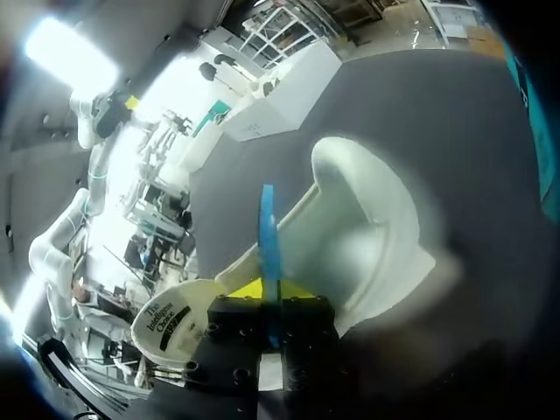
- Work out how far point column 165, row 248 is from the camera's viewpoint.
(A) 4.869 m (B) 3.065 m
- B
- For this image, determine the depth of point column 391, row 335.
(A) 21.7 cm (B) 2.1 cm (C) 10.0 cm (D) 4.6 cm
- C
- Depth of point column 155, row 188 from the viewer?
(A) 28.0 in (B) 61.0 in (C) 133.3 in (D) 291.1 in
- C
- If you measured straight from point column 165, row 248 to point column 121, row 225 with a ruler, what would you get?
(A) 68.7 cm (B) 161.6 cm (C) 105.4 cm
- B
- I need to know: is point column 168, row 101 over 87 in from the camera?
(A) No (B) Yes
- B
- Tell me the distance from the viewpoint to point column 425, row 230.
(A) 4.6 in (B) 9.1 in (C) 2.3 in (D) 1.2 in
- A
